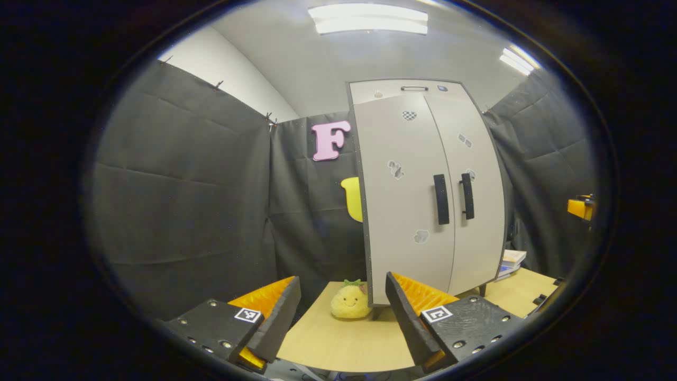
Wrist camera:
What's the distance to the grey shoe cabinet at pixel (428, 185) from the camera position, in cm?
49.6 cm or so.
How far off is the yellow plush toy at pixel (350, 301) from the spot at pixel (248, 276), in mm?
Around 633 mm, point to point.
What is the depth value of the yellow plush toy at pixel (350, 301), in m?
0.662 m.
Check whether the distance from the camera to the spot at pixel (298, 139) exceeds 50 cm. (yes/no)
Yes.
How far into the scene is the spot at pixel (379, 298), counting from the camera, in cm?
Somewhere near 54.4 cm.
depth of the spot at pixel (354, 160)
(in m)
1.246 m, roughly.
